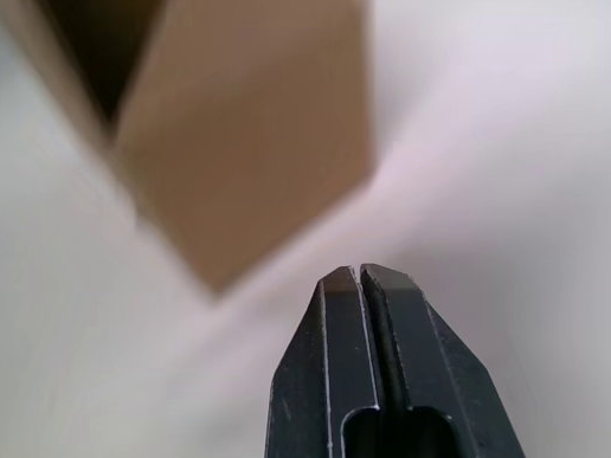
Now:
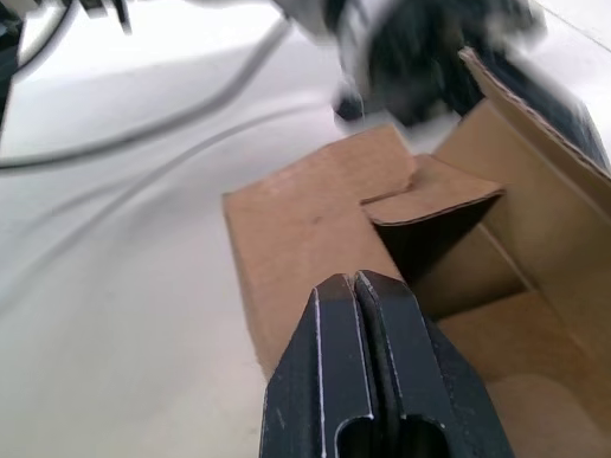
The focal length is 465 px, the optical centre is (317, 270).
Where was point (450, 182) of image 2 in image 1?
out of view
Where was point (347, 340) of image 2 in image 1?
on the gripper
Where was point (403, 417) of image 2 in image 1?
on the gripper
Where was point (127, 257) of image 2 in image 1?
out of view
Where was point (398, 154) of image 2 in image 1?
out of view
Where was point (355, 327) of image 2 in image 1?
on the gripper
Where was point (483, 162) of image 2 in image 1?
out of view
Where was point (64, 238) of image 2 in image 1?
out of view
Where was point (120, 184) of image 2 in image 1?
out of view
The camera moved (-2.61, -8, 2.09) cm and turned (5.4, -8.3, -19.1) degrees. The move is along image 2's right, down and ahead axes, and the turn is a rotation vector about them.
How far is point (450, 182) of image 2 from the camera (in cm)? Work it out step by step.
Match in image 1: out of view, so can't triangulate
Depth by eye: about 12.1 cm
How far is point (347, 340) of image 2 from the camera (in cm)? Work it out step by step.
Match in image 1: it moves with the camera, so can't triangulate
Depth by eye: about 6.8 cm
